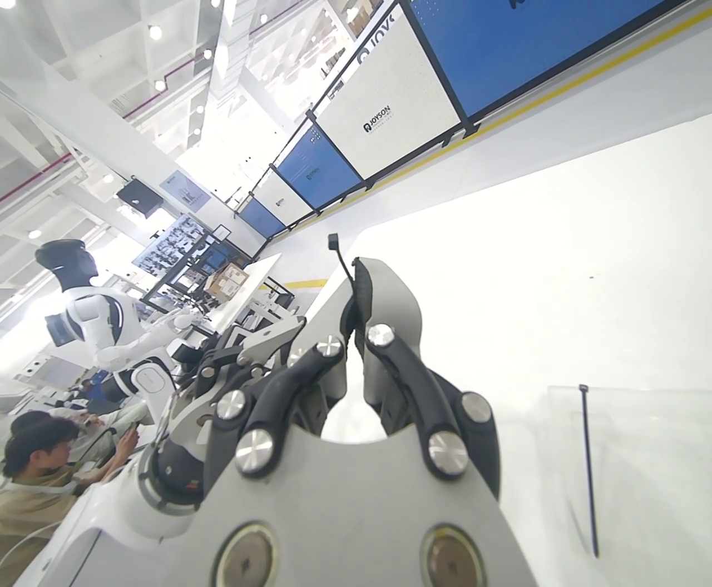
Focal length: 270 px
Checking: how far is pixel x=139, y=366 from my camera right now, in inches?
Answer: Approximately 54.8 in
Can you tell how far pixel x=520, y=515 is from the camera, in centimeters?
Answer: Approximately 18.8 cm
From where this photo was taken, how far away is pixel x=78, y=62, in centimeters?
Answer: Approximately 417.5 cm
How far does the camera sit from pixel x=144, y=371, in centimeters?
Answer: Approximately 139.1 cm
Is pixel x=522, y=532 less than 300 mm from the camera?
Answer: Yes
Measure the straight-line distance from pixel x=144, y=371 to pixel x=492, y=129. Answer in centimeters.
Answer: Approximately 276.8 cm
